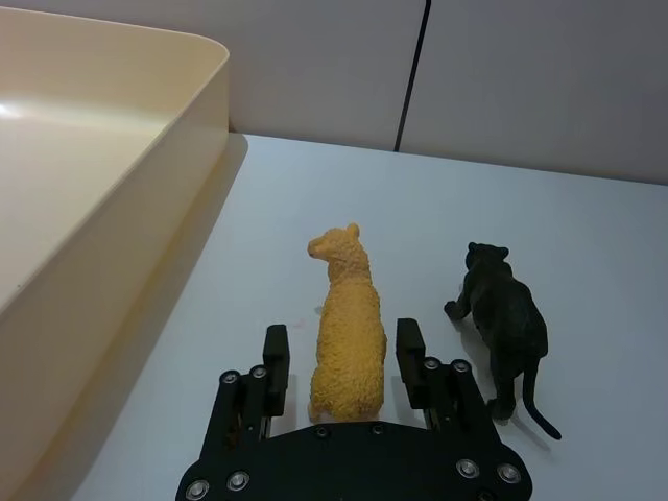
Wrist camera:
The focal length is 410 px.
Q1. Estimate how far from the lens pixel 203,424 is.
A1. 18.0 centimeters.

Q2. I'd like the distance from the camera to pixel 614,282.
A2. 27.7 centimeters.

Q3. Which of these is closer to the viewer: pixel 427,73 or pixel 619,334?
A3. Pixel 619,334.

